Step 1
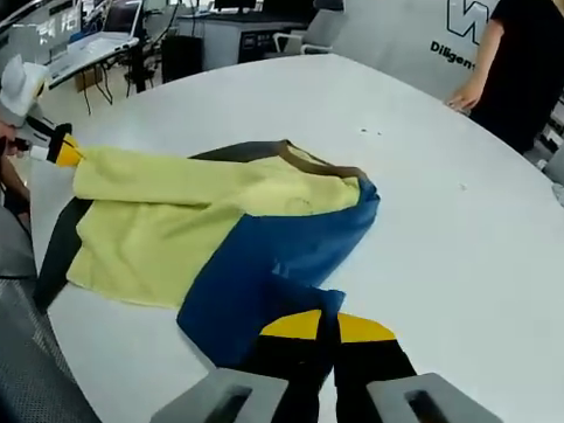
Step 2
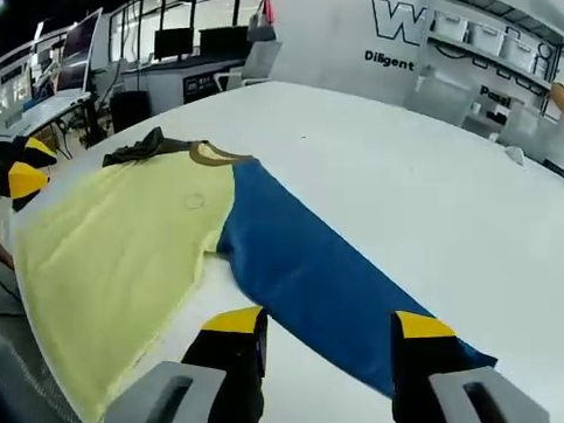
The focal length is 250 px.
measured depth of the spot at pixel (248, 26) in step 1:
1673 mm
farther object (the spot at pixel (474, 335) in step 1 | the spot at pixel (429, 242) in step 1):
The spot at pixel (429, 242) in step 1
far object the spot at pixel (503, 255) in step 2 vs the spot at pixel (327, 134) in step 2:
The spot at pixel (327, 134) in step 2
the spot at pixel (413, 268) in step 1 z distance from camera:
251 mm
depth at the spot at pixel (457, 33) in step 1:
1440 mm
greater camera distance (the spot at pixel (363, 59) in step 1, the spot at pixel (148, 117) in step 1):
The spot at pixel (363, 59) in step 1
